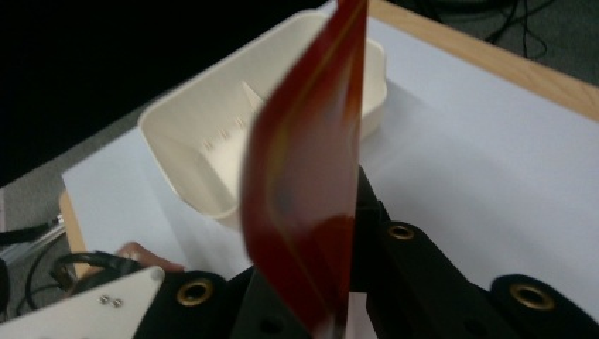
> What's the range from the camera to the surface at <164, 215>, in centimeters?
Depth: 35.9 centimeters.
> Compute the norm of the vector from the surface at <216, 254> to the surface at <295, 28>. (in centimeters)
Straight line: 26.8 centimeters.
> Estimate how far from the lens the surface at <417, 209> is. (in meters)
The depth is 0.300 meters.
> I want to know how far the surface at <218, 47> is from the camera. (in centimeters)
Looks like 128.9 centimeters.
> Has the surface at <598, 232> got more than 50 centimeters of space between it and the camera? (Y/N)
N.
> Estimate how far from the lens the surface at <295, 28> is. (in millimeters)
The depth is 356 millimeters.
